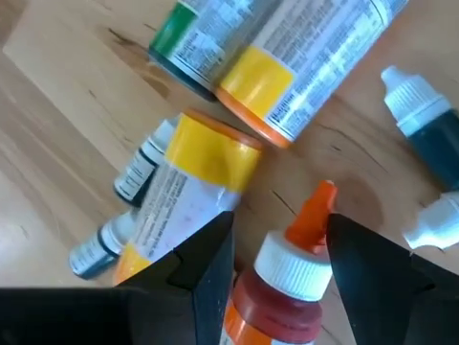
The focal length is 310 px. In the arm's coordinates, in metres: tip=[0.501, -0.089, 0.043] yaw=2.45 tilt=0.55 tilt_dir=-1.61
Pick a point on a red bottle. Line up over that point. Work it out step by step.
Red bottle: at (275, 297)
Spot straight below the gripper: (286, 229)
Offset right in the picture ≈ -0.001 m
Offset up in the picture ≈ -0.021 m
Picture right, in the arm's axes = (cos(yaw), sin(yaw)) = (cos(2.45), sin(2.45)) = (-0.770, 0.638)
Picture up, in the arm's axes = (-sin(yaw), cos(yaw)) = (-0.638, -0.770)
Move = offset right × picture right + offset up × picture up = -0.001 × (-0.770, 0.638) + (-0.021) × (-0.638, -0.770) = (0.014, 0.016) m
Goal = tip + move = (0.501, -0.089) + (0.014, 0.016) = (0.515, -0.073) m
Length of the move = √(0.014² + 0.016²) = 0.021 m
Lined up already (within 0.02 m)? 0.021 ≥ 0.02, so no
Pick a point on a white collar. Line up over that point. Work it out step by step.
White collar: at (287, 273)
Spot straight below the gripper: (286, 229)
Offset right in the picture ≈ 0.003 m
Offset up in the picture ≈ -0.013 m
Picture right, in the arm's axes = (cos(yaw), sin(yaw)) = (cos(2.45), sin(2.45)) = (-0.770, 0.638)
Picture up, in the arm's axes = (-sin(yaw), cos(yaw)) = (-0.638, -0.770)
Move = offset right × picture right + offset up × picture up = 0.003 × (-0.770, 0.638) + (-0.013) × (-0.638, -0.770) = (0.006, 0.012) m
Goal = tip + move = (0.501, -0.089) + (0.006, 0.012) = (0.507, -0.077) m
Length of the move = √(0.006² + 0.012²) = 0.013 m
Lined up already (within 0.02 m)? 0.013 < 0.02, so yes
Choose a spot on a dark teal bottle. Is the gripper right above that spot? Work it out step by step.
Dark teal bottle: at (438, 135)
Spot straight below the gripper: (286, 229)
Offset right in the picture ≈ 0.051 m
Offset up in the picture ≈ 0.032 m
Picture right, in the arm's axes = (cos(yaw), sin(yaw)) = (cos(2.45), sin(2.45)) = (-0.770, 0.638)
Picture up, in the arm's axes = (-sin(yaw), cos(yaw)) = (-0.638, -0.770)
Move = offset right × picture right + offset up × picture up = 0.051 × (-0.770, 0.638) + 0.032 × (-0.638, -0.770) = (-0.060, 0.008) m
Goal = tip + move = (0.501, -0.089) + (-0.060, 0.008) = (0.441, -0.081) m
Length of the move = √((-0.060)² + 0.008²) = 0.061 m
Lined up (within 0.02 m)? 0.061 ≥ 0.02, so no
